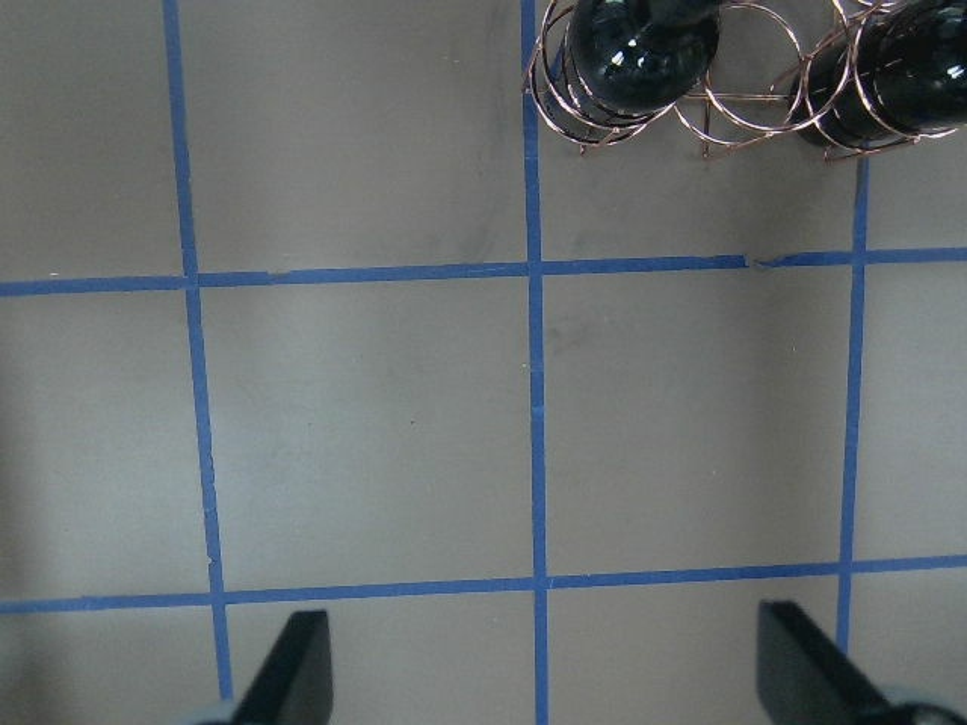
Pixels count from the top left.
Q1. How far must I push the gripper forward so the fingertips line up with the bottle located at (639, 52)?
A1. Around 17.3 centimeters.

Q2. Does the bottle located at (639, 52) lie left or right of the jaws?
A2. Right.

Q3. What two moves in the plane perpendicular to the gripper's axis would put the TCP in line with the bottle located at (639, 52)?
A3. 5.7 centimeters to the right; 18.4 centimeters up.

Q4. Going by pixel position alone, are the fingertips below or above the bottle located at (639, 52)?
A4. Below.

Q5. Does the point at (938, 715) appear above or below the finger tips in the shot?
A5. Below.

